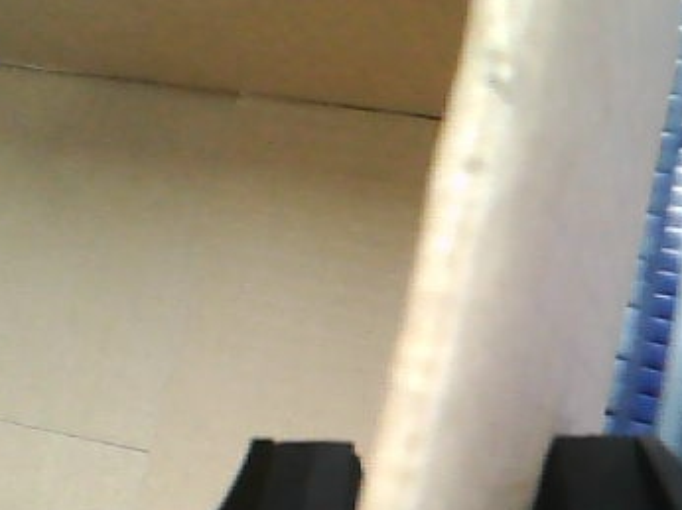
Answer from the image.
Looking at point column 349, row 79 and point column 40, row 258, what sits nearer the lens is point column 349, row 79.
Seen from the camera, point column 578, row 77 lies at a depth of 10.4 cm.
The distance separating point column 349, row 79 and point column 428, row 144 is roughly 3.8 cm.
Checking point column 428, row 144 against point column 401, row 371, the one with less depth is point column 401, row 371.
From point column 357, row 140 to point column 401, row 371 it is 27.1 cm.
